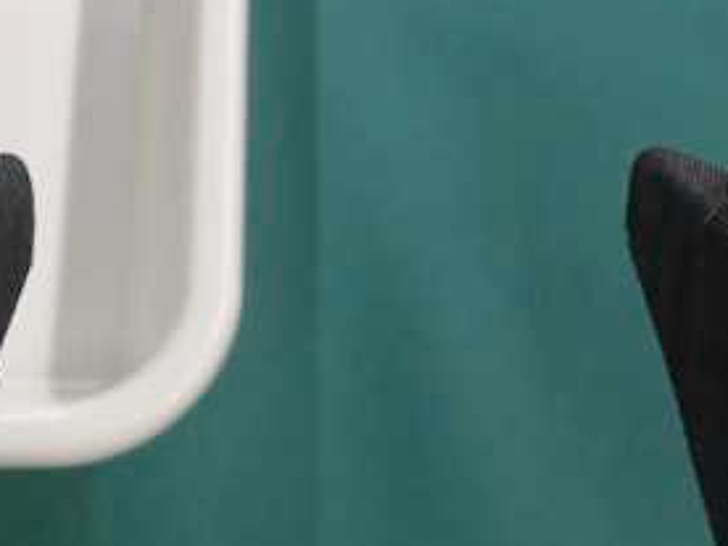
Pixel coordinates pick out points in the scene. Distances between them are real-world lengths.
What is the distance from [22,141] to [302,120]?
61mm

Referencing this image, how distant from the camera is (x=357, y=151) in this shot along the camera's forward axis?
36.0 cm

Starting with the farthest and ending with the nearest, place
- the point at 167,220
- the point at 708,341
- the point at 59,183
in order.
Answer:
the point at 59,183 > the point at 167,220 > the point at 708,341

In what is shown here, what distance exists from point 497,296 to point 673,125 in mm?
56

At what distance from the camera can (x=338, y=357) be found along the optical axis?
342 millimetres

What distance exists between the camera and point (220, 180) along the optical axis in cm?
30.8

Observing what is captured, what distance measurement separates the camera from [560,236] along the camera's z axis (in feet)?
1.153

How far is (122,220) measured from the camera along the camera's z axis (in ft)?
1.156

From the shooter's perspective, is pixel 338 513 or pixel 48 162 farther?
pixel 48 162

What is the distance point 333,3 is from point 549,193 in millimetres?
66

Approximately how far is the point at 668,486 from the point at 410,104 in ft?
0.320

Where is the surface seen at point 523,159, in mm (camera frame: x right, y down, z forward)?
(34, -24, 359)

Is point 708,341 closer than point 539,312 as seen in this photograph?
Yes

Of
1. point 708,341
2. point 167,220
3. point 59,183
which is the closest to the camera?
point 708,341

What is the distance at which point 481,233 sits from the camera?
13.85 inches

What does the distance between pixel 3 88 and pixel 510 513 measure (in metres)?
0.143

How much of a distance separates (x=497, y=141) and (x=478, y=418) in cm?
6.2

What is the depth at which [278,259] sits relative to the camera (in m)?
0.350

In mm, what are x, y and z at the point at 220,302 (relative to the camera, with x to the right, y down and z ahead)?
(-26, 5, 300)

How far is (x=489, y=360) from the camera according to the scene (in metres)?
0.341

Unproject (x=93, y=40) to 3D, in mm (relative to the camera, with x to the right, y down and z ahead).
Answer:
(-60, -52, 371)

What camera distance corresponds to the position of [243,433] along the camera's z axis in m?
0.335
